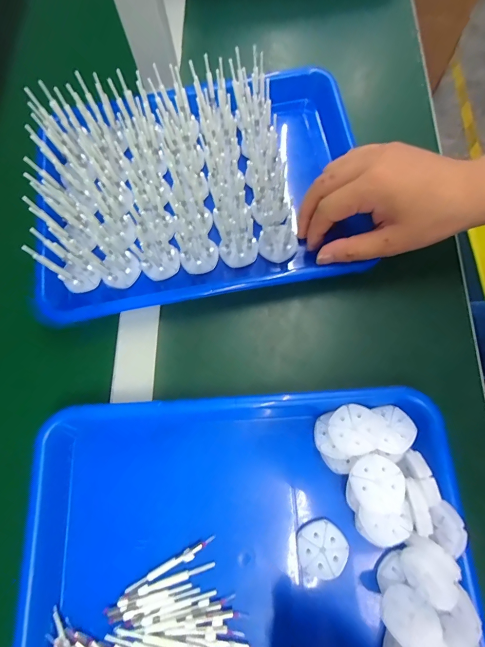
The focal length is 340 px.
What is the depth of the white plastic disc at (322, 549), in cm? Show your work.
Edges: (322, 518), (322, 581)
Physical span: about 4.8 cm
Apparent span = 581 - 518 = 63 px
Depth = focal length * physical span / apparent span = 340 * 4.8 / 63 = 25.9 cm
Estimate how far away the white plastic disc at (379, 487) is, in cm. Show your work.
Edges: (376, 453), (376, 513)
Physical span: about 4.4 cm
Apparent span = 513 - 453 = 60 px
Depth = focal length * physical span / apparent span = 340 * 4.4 / 60 = 24.9 cm
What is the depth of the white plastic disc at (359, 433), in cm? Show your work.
Edges: (328, 428), (384, 428)
Physical span: about 4.4 cm
Apparent span = 384 - 328 = 56 px
Depth = focal length * physical span / apparent span = 340 * 4.4 / 56 = 26.7 cm
